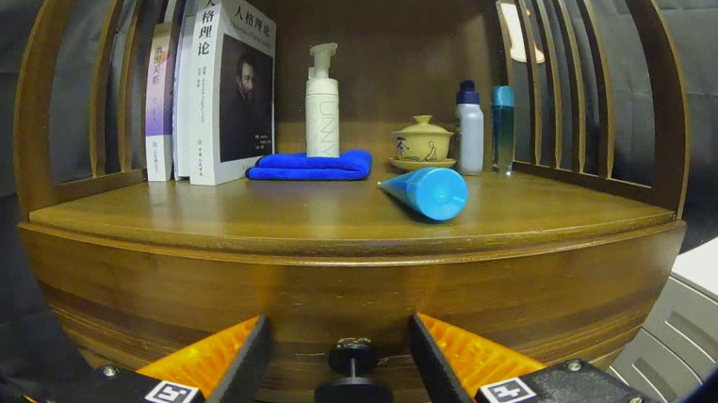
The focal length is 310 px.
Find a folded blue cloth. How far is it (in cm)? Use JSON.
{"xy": [311, 166], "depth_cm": 34.4}
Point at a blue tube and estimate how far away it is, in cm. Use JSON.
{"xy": [429, 192], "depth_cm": 16.7}
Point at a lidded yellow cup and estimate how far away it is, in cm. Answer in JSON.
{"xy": [423, 142], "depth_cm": 36.0}
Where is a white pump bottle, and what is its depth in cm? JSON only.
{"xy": [322, 103], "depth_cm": 37.4}
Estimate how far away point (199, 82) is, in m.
0.289
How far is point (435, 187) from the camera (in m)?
0.166
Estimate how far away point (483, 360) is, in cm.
9.0
